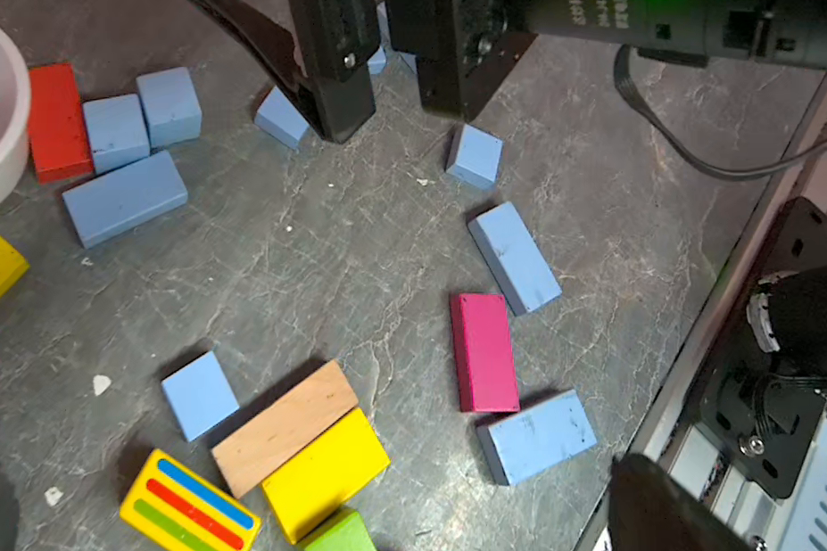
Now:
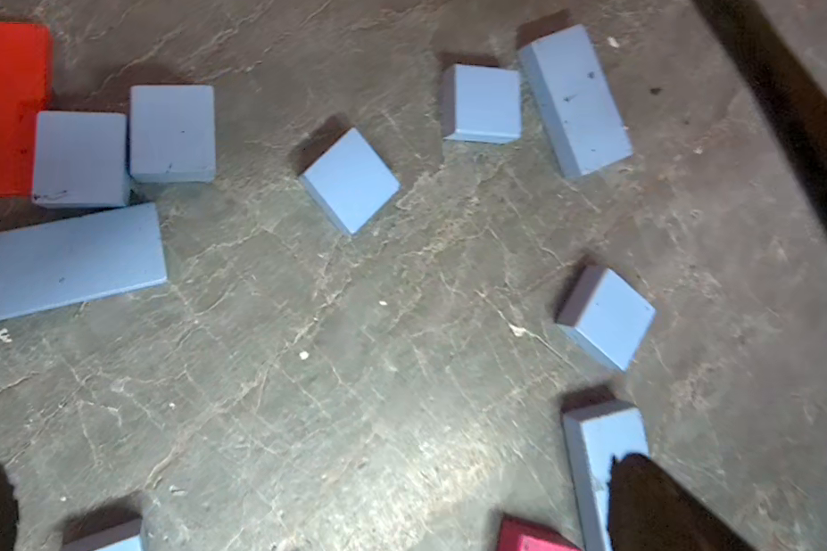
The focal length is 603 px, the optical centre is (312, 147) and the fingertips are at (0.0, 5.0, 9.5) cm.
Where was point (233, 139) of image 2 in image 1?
[206, 108]
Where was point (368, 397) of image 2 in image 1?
[338, 244]
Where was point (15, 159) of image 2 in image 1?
[71, 143]
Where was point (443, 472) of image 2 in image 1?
[402, 279]
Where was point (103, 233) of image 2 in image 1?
[139, 173]
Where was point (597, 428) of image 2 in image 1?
[489, 216]
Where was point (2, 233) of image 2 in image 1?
[74, 189]
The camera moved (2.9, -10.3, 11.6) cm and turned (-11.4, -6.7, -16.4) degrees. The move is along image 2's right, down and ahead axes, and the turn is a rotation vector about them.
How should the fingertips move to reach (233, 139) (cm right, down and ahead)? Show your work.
In image 1: (206, 108)
Lens distortion: small
With the camera's turn undone = (206, 108) rotated by (11.4, 6.7, 16.4) degrees = (307, -32)
Disparity in y = -32 - 139 = -171 px
Pixels from centre = -32 - 147 = -179 px
Depth = (focal length · move down - pixels from centre · move ahead) / disparity = (603 · (-10.3) - (-179) · 11.6) / (-171) = (-6210.9 - (-2076.4)) / (-171) = -4134.5 / (-171) = 24.2 cm
Right of the camera = (x - centre x) · depth / focal length = (233 - 312) · 24.2 / 603 = -3.2 cm
Down from the camera = (y - centre y) · depth / focal length = (139 - 147) · 24.2 / 603 = -0.3 cm
Offset = (right, down, depth) - fingertips = (-3.2, -0.3, 24.2) - (0.0, 5.0, 9.5) = (-3.2, -5.3, 14.7) cm
Between the fingers? no
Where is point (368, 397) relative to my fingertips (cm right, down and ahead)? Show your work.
In image 1: (338, 244)
Lens distortion: small
With the camera's turn undone = (338, 244) rotated by (11.4, 6.7, 16.4) degrees = (396, 138)
Disparity in y = 138 - 397 = -259 px
Pixels from centre = 138 - 147 = -9 px
Depth = (focal length · move down - pixels from centre · move ahead) / disparity = (603 · (-10.3) - (-9) · 11.6) / (-259) = (-6210.9 - (-104.4)) / (-259) = -6106.5 / (-259) = 23.6 cm
Right of the camera ≈ 2.2 cm
Down from the camera ≈ 9.2 cm
Offset = (right, down, depth) - fingertips = (2.2, 9.2, 23.6) - (0.0, 5.0, 9.5) = (2.2, 4.2, 14.1) cm
Between the fingers? no
